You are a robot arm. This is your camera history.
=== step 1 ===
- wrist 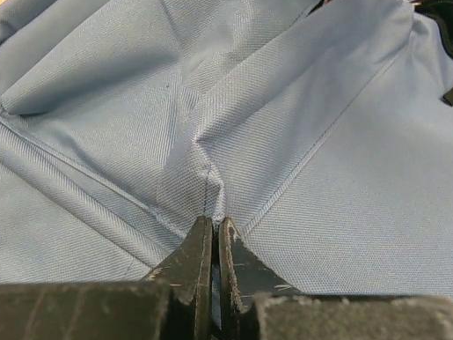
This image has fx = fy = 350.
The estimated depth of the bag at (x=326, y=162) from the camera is 20.6 centimeters.
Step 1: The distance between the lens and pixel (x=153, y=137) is 19.3 centimeters.
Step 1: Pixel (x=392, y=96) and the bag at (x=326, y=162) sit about 7.8 centimeters from each other.
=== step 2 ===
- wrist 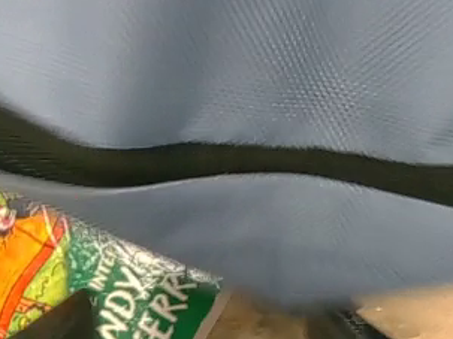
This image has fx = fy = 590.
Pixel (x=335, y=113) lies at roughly 11.7 centimeters from the camera.
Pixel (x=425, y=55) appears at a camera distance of 11.5 centimeters.
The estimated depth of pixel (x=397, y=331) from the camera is 17.6 centimeters.
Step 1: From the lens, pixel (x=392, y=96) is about 23.9 centimeters away.
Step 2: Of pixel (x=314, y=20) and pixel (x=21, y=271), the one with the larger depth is pixel (x=21, y=271).
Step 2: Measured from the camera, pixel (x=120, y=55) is 11.0 centimeters away.
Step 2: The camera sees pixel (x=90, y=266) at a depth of 17.5 centimeters.
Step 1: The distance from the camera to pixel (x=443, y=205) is 20.5 centimeters.
